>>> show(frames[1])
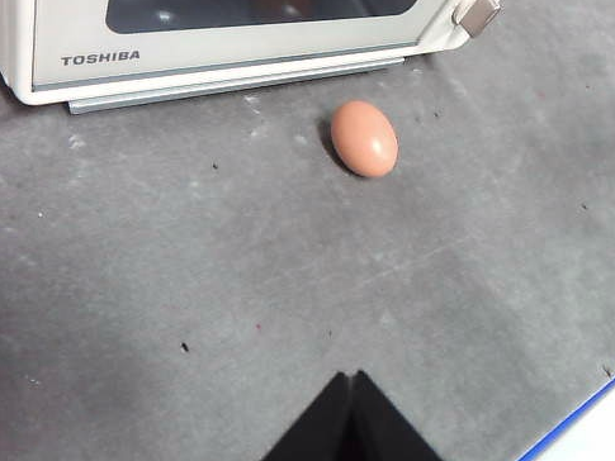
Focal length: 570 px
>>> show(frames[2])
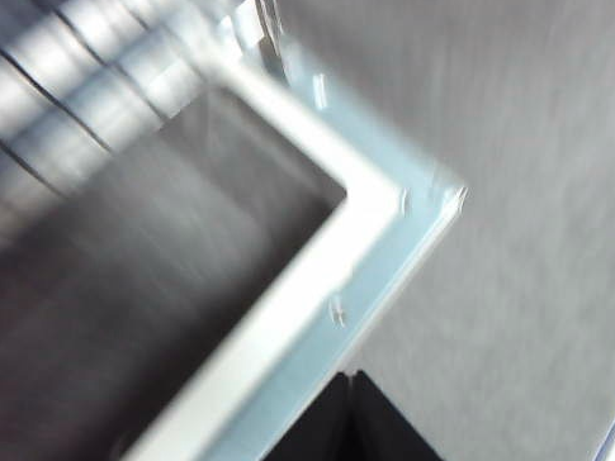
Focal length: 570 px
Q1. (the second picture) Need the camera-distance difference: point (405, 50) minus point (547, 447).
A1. 5.9 centimetres

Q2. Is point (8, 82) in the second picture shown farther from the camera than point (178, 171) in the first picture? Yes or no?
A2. no

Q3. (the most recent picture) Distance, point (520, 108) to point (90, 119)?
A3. 24.2 centimetres

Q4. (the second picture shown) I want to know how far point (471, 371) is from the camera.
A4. 28.8 centimetres

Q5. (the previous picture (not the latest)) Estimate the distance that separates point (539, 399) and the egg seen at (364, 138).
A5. 21.9 centimetres

